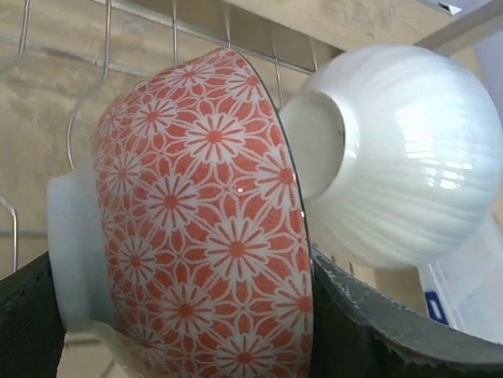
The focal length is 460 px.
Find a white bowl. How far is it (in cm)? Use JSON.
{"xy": [392, 125], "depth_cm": 19.5}
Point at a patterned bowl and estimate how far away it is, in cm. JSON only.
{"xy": [180, 238], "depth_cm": 10.2}
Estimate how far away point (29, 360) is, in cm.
10.8
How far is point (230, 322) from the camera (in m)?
0.101
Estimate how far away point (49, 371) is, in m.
0.121
